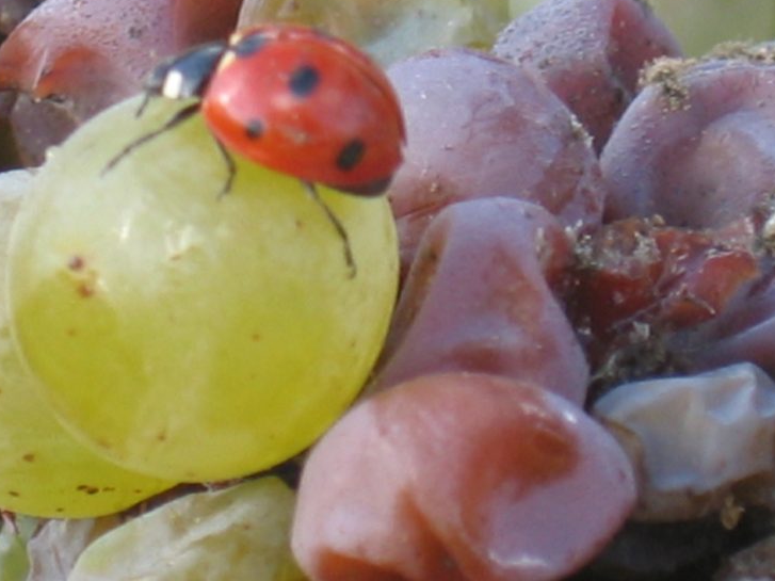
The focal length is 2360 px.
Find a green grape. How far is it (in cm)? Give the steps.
Location: (193, 299)
Edges: (19, 210), (364, 381)
Apparent size = sqrt((364 - 19)**2 + (381 - 210)**2) = 385 px
True size ~ 1.2 cm
Distance from the camera = focal length * true size / apparent size = 2360 * 1.2 / 385 = 7.4 cm
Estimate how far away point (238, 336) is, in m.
0.071
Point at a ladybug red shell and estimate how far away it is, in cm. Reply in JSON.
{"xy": [305, 108], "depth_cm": 7.6}
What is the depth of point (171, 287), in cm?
7.1
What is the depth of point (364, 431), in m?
0.072
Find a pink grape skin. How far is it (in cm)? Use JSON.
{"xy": [486, 143], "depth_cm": 8.2}
